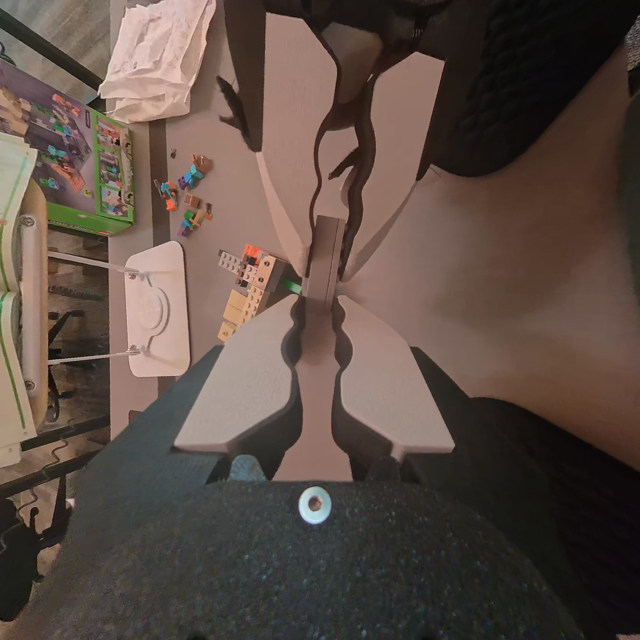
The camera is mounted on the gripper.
1. Work out how far pixel (x=359, y=443) is from the camera's viewpoint.
Somewhere near 6.9 cm.
2. Work out how far the multicoloured brick build located at (x=247, y=277) is from the camera's viewpoint.
Somewhere near 26.4 cm.
3. Work out how far pixel (x=598, y=197) is from the camera's viewpoint.
Somewhere near 22.2 cm.
